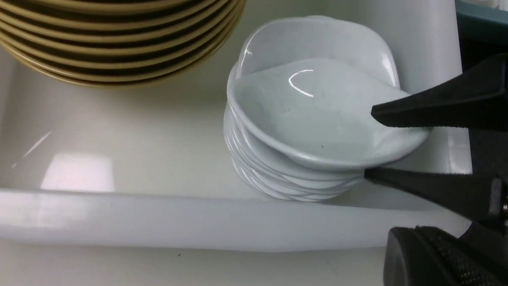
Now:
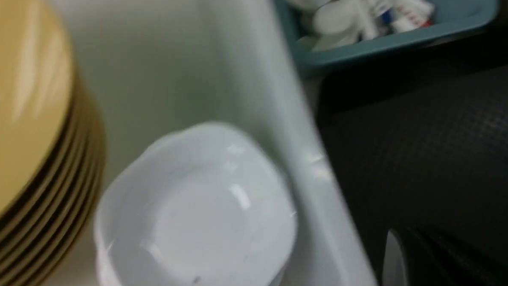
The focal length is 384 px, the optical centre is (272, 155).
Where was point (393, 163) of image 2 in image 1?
hidden
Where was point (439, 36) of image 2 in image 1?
out of view
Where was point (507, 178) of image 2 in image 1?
out of view
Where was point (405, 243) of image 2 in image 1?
on the gripper
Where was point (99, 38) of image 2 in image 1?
out of view
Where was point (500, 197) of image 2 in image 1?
out of view
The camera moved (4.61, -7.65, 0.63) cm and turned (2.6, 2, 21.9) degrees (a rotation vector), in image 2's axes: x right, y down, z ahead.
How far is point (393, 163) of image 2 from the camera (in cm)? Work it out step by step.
Match in image 1: hidden, so can't triangulate
Depth by eye ≈ 42.5 cm
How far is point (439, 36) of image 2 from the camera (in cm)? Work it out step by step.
Match in image 1: out of view, so can't triangulate
Depth by eye ≈ 36.9 cm
